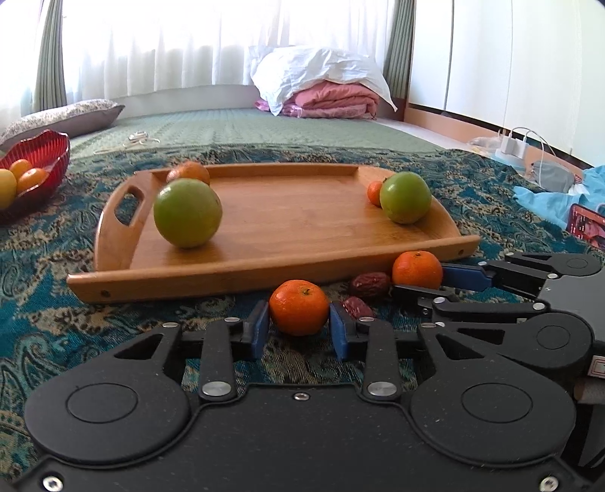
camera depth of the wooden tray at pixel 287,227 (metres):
0.28
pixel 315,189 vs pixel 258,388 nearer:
pixel 258,388
